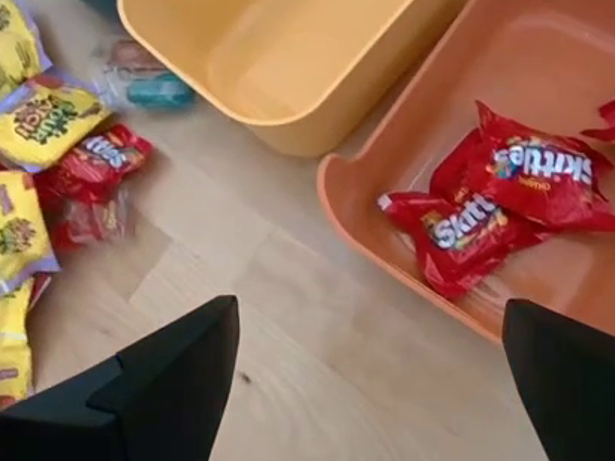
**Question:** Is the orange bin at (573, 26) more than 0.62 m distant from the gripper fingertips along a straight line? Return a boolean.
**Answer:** False

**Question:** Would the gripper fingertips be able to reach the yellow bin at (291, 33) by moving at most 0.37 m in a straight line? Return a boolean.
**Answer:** True

